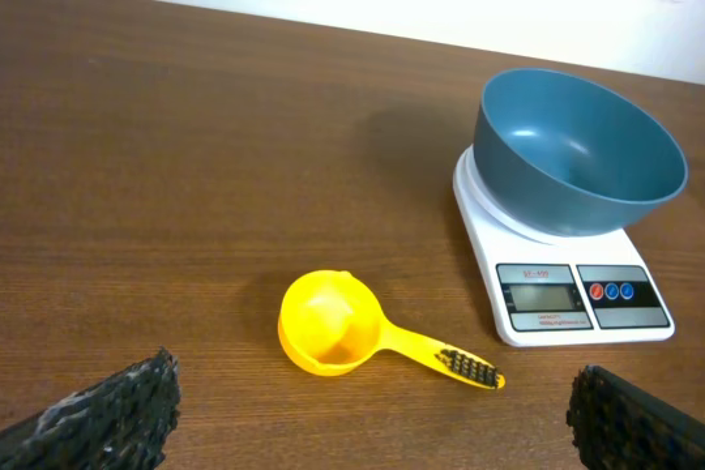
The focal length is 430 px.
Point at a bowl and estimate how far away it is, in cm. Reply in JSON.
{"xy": [580, 161], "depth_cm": 40.5}
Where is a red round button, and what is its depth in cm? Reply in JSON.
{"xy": [597, 291], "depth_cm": 33.7}
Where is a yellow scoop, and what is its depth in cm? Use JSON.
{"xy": [336, 328], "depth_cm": 28.3}
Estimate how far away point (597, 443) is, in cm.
9.0
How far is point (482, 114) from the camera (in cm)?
32.0
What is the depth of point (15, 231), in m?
0.286
